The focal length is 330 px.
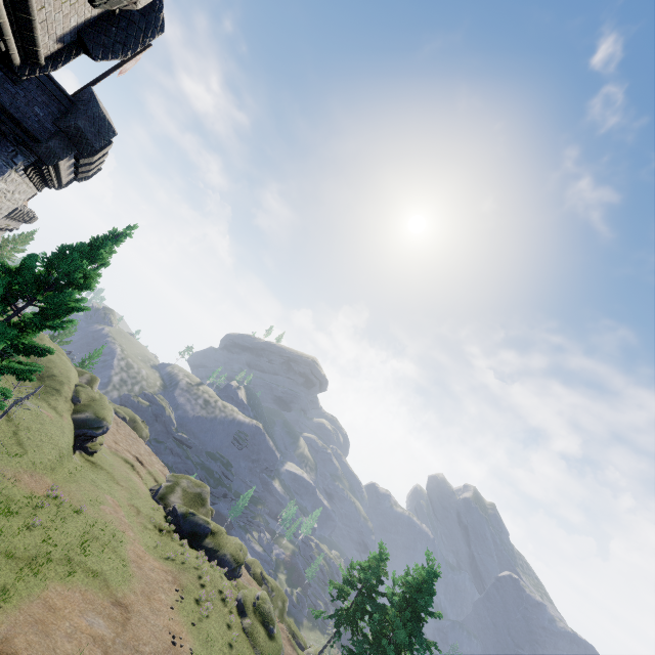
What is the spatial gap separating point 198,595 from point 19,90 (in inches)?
1326

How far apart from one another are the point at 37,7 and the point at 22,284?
1072cm

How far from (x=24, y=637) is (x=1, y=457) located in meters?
15.2

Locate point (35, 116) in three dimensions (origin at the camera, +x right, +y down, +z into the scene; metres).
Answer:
(-11.51, -8.33, 12.91)

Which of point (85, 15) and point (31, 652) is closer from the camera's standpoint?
point (85, 15)

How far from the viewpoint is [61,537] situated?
71.4 ft

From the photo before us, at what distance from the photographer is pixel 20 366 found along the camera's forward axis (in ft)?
40.6

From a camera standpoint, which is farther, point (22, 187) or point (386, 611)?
point (386, 611)

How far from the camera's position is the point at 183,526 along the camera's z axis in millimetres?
37500

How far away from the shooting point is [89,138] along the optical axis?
46.0ft

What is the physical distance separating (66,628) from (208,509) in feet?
103

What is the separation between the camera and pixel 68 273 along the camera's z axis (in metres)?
12.8

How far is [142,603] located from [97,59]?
29.4 m

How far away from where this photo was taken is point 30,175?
48.5 ft

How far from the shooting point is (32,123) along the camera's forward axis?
12898 millimetres

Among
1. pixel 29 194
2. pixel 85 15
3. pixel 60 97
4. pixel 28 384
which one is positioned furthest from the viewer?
pixel 28 384

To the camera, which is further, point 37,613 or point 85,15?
point 37,613

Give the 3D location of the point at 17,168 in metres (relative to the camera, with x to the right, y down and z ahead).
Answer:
(-12.75, -6.56, 13.49)

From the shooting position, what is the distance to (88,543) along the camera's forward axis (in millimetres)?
23547

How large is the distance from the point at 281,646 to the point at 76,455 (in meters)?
31.2

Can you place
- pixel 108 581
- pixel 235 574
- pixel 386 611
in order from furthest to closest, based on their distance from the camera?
pixel 235 574 → pixel 386 611 → pixel 108 581

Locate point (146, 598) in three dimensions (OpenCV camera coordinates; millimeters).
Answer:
(-12539, 18791, 22734)

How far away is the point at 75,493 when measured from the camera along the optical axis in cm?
2880
